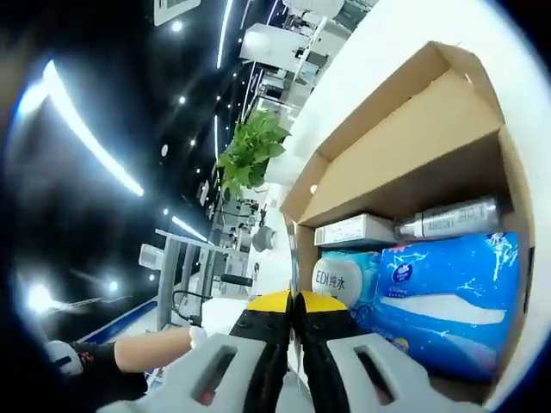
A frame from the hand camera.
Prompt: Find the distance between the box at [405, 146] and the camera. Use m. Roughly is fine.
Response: 0.12

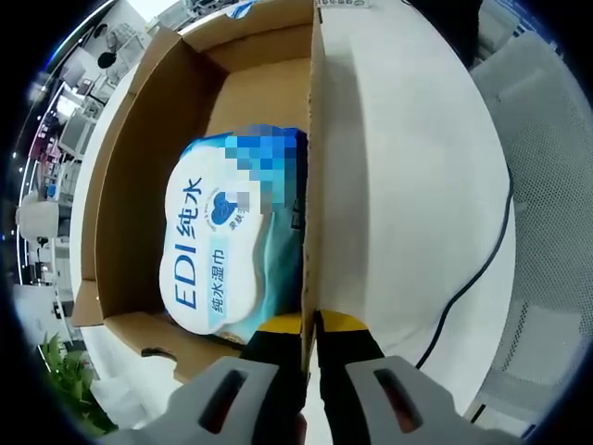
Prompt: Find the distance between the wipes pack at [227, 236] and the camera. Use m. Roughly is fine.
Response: 0.09

